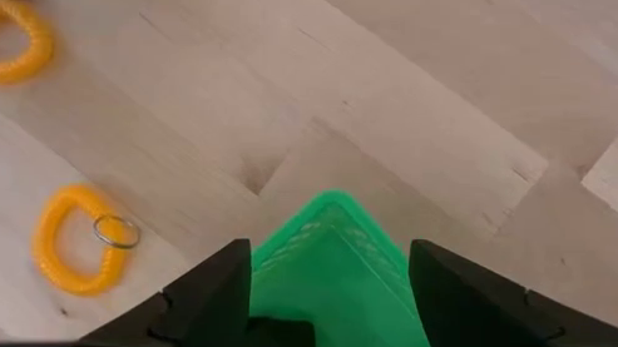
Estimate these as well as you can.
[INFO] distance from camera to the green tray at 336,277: 192 mm.
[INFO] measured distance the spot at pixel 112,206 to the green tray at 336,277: 118 mm.
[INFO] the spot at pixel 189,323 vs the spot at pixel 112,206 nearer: The spot at pixel 189,323.
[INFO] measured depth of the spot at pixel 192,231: 200 mm.
